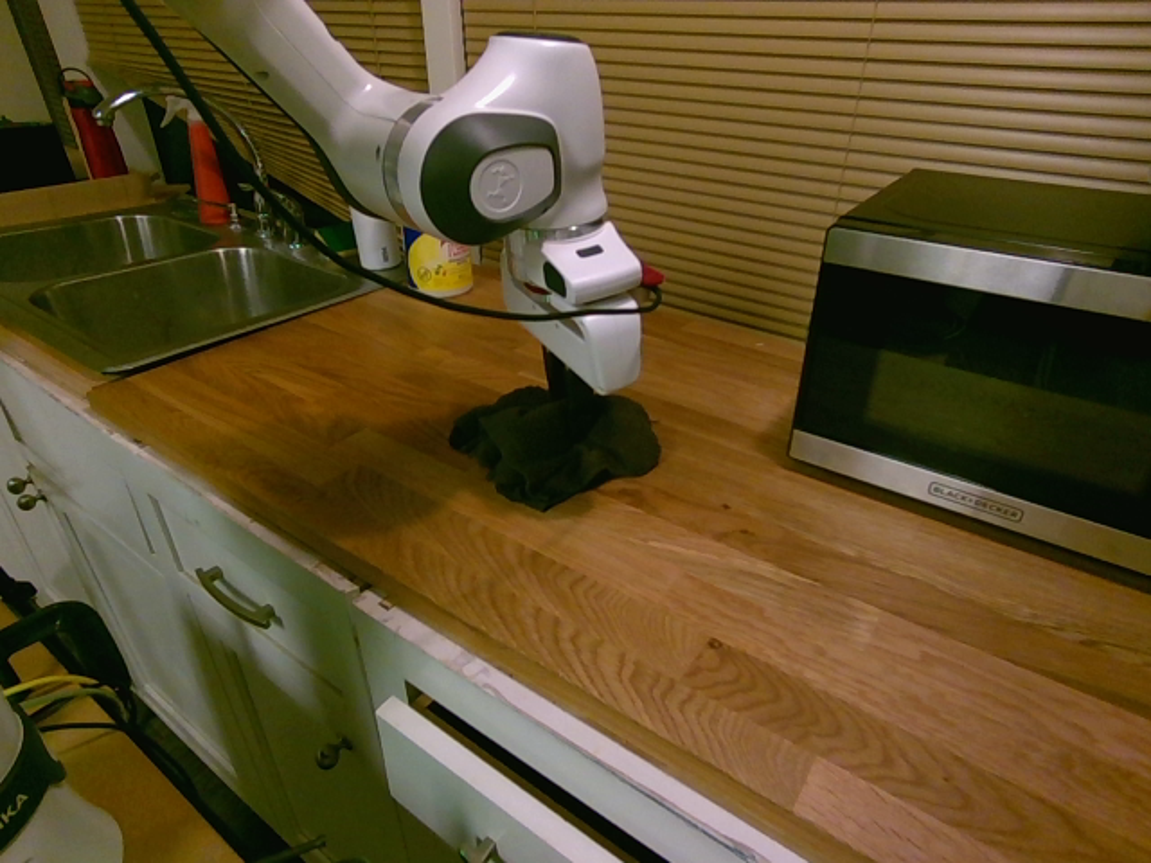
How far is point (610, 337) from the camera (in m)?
0.54
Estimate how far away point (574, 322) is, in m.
0.57
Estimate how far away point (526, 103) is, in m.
0.48
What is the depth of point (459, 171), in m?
0.45
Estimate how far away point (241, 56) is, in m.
0.45
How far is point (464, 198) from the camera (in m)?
0.46
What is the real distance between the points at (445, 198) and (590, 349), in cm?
15.7
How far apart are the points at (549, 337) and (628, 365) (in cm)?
10.0
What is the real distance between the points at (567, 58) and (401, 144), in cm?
13.0
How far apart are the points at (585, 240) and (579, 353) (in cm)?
8.9
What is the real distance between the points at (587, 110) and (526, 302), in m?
0.19
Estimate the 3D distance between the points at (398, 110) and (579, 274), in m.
0.17
